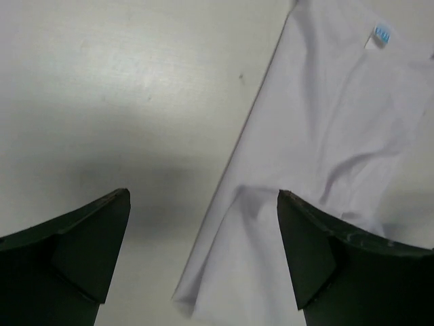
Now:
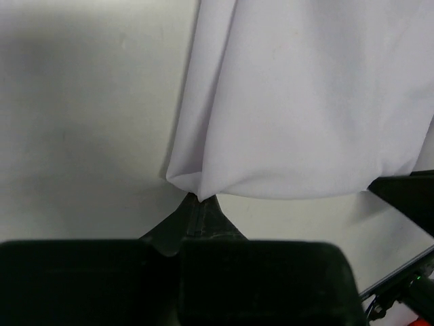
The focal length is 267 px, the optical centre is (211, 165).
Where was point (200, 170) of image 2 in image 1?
[193, 305]
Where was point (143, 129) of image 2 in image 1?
[169, 283]
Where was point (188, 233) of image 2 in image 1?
on the gripper
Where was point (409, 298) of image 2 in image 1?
out of view
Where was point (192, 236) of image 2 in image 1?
on the gripper
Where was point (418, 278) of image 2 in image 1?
out of view
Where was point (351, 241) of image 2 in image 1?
out of view
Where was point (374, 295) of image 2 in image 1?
out of view
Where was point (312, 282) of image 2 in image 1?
on the gripper
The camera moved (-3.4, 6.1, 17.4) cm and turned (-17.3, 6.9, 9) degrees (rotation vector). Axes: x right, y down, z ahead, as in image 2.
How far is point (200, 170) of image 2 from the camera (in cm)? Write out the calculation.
Same point in image 1: (193, 305)
Lens distortion: small
With the camera's turn undone = (193, 305) rotated by (17.3, -6.9, -9) degrees = (178, 218)
Shift in y = 218 − 170 = 48 px
Pixels from centre = 218 − 165 = 53 px
Depth = (focal length × move down − pixels from centre × move ahead) / shift = (267 × 6.1 − 53 × 17.4) / 48 = (1628.7 − 922.2) / 48 = 706.5 / 48 = 14.7 cm
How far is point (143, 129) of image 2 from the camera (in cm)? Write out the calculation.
Same point in image 1: (169, 283)
Lens distortion: small
With the camera's turn undone = (169, 283) rotated by (17.3, -6.9, -9) degrees = (152, 204)
Shift in y = 204 − 129 = 75 px
Pixels from centre = 204 − 165 = 39 px
Depth = (focal length × move down − pixels from centre × move ahead) / shift = (267 × 6.1 − 39 × 17.4) / 75 = (1628.7 − 678.6) / 75 = 950.1 / 75 = 12.7 cm
